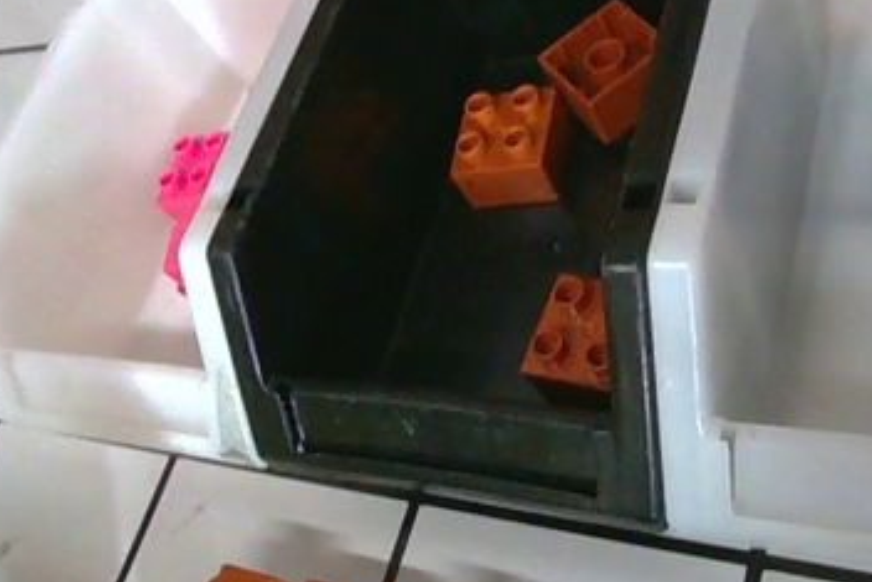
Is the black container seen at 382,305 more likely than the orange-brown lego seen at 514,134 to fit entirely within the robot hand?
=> No
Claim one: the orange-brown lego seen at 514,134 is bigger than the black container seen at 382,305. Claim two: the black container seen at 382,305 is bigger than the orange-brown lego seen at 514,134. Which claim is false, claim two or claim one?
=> Claim one
